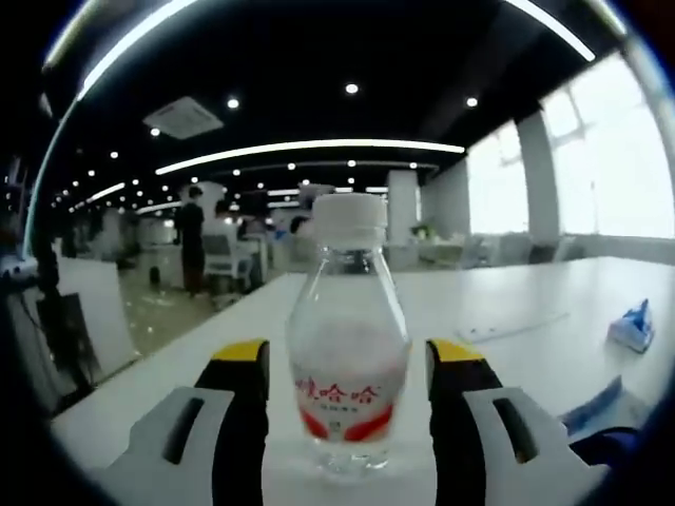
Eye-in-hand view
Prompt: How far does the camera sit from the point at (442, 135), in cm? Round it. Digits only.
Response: 382

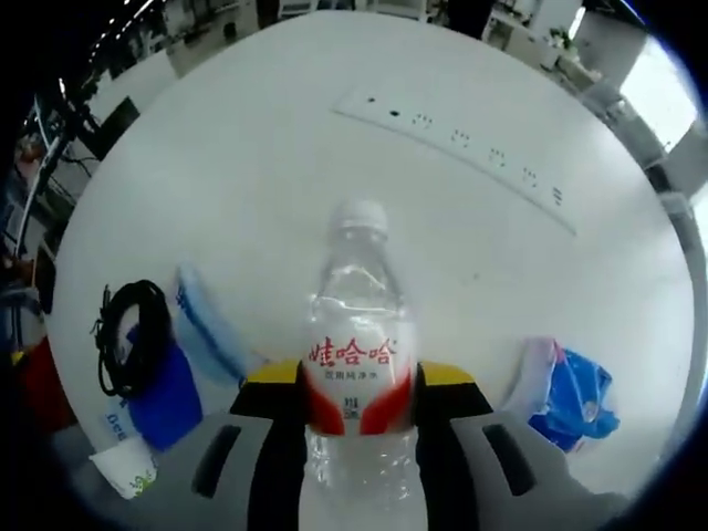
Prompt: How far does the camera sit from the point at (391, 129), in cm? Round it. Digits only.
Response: 20

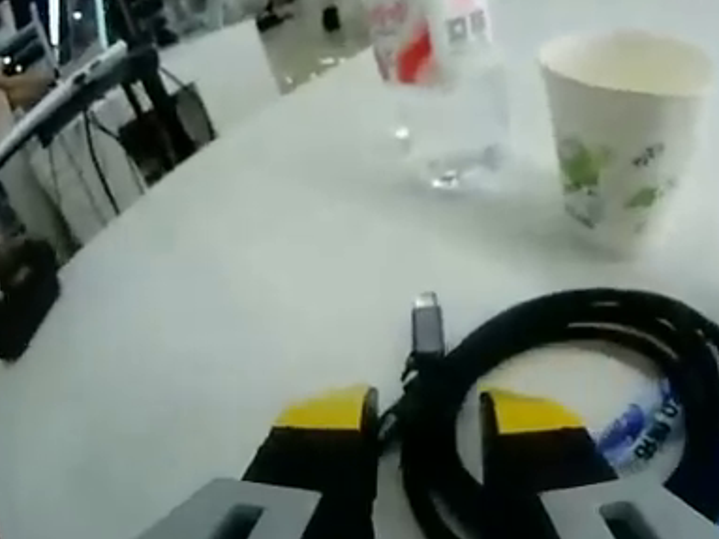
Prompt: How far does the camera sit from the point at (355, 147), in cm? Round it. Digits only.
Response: 28

